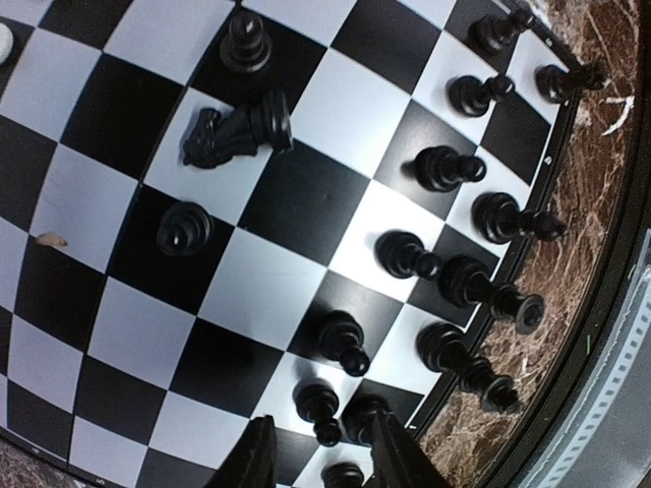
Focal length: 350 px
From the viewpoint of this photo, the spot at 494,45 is 10.3 cm away.
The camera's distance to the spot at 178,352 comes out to 10.6 cm.
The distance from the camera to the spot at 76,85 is 8.3 cm.
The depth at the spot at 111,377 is 10.2 cm.
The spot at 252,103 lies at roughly 9.6 cm from the camera.
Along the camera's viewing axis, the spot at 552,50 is 11.4 cm out.
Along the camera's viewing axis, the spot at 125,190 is 9.3 cm out.
